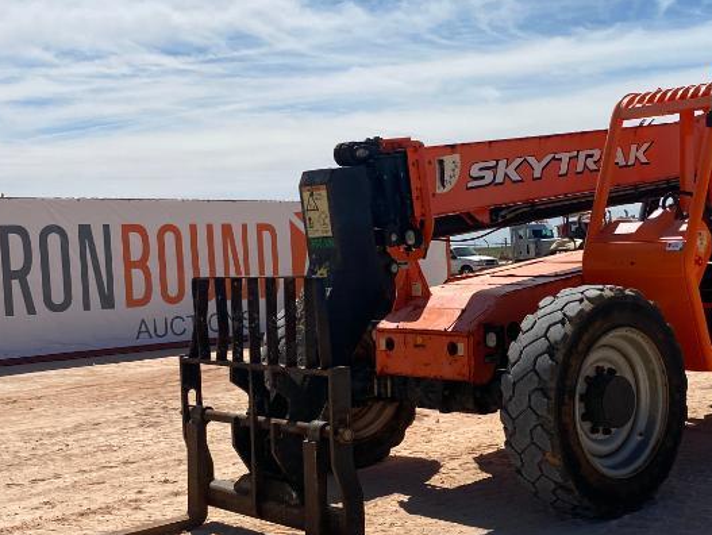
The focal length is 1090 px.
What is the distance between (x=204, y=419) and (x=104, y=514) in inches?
44.0

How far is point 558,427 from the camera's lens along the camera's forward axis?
225 inches

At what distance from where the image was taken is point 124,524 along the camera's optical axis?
21.8ft

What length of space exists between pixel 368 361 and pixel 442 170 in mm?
1363

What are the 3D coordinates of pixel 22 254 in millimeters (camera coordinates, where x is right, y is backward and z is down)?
(-4881, -16687, -178)

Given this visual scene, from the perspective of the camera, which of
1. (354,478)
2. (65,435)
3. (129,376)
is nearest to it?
(354,478)

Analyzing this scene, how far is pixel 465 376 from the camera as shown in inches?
248

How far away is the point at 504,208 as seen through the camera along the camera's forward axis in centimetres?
760

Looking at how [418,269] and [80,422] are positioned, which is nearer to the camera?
[418,269]

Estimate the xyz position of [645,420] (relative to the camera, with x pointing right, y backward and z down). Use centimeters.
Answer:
(174, -644, 92)

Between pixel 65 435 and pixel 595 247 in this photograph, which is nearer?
pixel 595 247

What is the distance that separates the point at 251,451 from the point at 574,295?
1999 mm

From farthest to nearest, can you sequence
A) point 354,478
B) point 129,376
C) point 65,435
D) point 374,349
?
point 129,376 → point 65,435 → point 374,349 → point 354,478

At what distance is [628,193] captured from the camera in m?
7.76

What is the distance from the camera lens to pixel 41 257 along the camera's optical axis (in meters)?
16.9

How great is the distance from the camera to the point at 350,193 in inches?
283

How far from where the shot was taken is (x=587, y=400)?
6.10 metres

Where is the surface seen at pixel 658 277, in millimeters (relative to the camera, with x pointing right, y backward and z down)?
(1943, -6882, 64)

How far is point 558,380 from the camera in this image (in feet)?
18.7

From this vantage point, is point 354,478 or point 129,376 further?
point 129,376

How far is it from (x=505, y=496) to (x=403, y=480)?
3.03ft

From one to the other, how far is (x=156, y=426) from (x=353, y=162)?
3.99 meters

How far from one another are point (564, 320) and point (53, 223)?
12.4m
